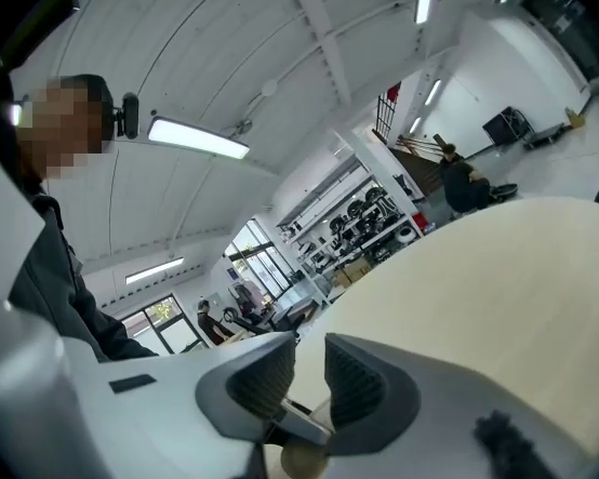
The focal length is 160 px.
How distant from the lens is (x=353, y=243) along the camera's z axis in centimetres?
267.5

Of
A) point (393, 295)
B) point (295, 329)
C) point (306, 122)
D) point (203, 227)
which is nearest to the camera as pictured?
point (393, 295)

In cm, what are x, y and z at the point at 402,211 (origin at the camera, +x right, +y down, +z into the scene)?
(156.1, -45.3, 218.9)

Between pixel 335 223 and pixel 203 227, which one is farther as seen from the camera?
pixel 203 227

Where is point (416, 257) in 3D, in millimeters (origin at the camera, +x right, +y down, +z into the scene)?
(489, 71, 577)

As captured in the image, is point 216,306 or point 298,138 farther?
point 216,306

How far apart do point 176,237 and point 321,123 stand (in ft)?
11.93

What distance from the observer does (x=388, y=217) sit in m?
2.33

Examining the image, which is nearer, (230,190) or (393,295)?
(393,295)

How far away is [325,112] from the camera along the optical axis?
2.70 m

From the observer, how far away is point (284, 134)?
266.2 centimetres

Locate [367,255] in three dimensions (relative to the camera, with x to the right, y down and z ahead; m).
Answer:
(1.136, 0.265, 2.576)

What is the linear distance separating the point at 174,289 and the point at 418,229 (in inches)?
233.74

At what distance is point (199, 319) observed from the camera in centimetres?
241.8

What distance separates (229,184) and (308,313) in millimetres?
3010

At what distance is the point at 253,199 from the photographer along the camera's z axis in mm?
3725

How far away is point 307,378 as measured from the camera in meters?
0.37

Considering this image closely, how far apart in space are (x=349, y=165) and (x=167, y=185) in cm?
289.7

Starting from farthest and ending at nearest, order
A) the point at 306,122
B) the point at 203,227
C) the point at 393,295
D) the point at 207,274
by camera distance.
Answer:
the point at 207,274 → the point at 203,227 → the point at 306,122 → the point at 393,295

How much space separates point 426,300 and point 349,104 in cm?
356.4

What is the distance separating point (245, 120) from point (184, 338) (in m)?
5.07

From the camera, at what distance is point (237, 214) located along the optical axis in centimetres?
398.0

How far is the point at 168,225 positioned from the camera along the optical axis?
8.172 ft
